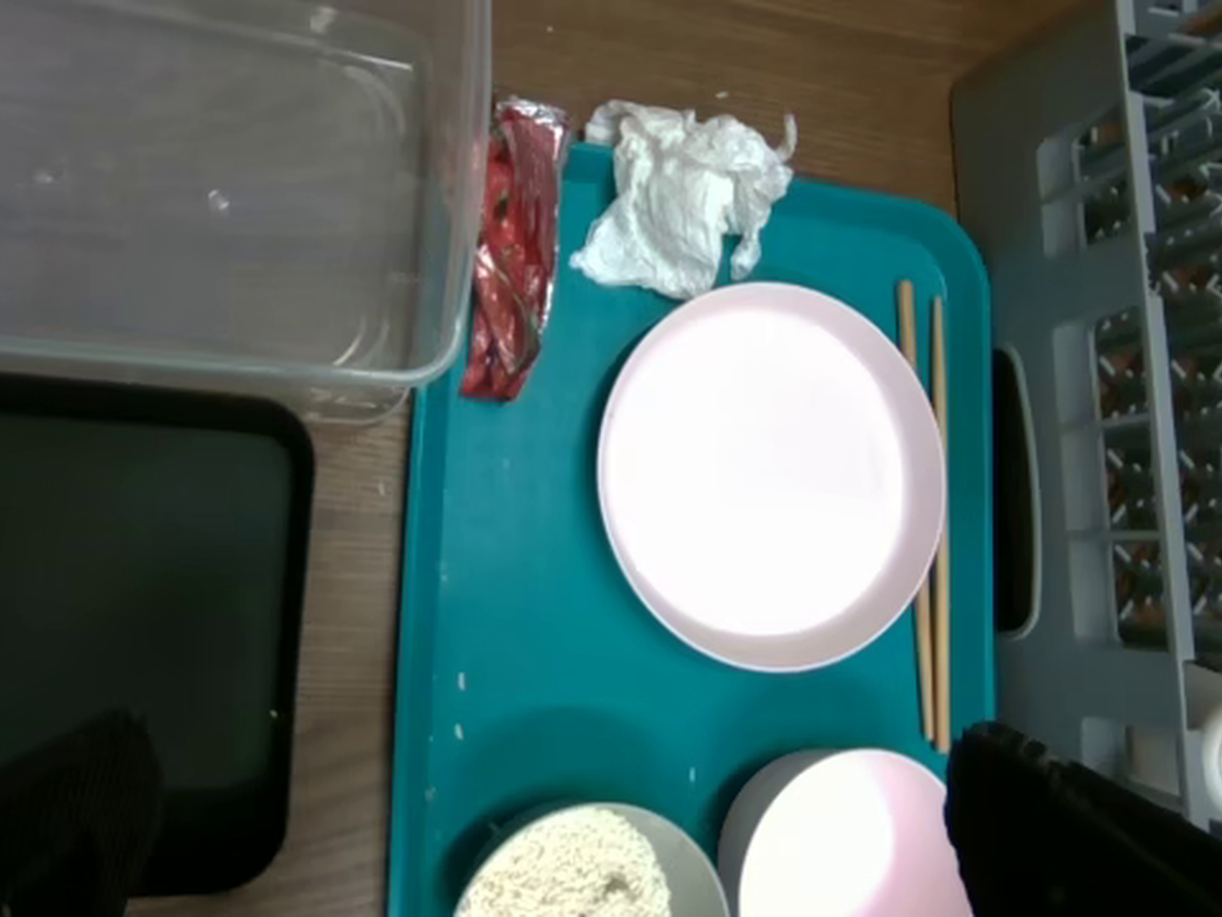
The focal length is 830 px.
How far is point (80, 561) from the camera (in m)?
0.34
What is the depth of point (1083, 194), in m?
0.41
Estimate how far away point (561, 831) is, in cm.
36.2
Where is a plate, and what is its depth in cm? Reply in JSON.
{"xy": [772, 457], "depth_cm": 42.0}
